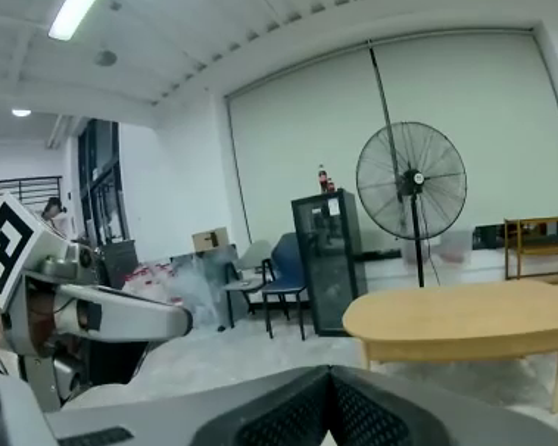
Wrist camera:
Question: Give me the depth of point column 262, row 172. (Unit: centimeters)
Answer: 258.5 centimeters.

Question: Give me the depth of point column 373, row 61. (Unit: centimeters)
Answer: 189.4 centimeters.

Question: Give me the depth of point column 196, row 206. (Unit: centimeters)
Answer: 283.6 centimeters.

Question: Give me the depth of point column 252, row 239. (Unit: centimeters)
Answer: 274.0 centimeters.

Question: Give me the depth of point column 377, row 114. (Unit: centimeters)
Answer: 192.2 centimeters.

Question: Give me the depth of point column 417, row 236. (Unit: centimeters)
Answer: 129.2 centimeters.

